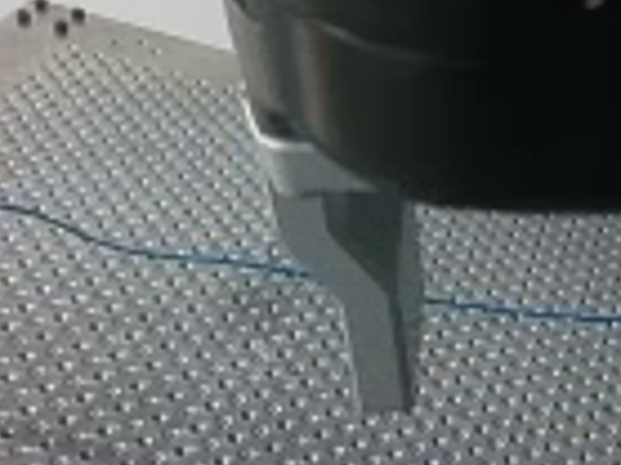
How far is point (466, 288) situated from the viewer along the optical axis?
86.2cm

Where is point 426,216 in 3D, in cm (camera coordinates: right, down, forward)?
(7.9, -1.1, 93.2)

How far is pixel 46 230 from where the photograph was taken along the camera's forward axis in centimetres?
85.9

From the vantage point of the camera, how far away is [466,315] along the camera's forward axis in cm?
83.5

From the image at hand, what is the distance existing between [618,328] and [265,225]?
0.777ft

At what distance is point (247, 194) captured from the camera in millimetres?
926

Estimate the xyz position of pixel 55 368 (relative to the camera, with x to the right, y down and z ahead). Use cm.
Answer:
(-13.2, 7.2, 74.7)

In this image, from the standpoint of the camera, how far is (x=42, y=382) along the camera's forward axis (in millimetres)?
736

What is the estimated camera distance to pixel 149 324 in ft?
2.59

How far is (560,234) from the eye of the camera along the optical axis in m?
0.93

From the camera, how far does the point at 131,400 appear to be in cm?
73.0

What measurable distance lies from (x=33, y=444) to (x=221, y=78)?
0.44 meters

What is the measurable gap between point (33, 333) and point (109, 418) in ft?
0.27

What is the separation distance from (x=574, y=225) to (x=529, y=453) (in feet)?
0.86

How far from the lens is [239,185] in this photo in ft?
3.07

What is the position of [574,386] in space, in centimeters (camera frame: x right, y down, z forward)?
(15.3, 9.0, 78.4)
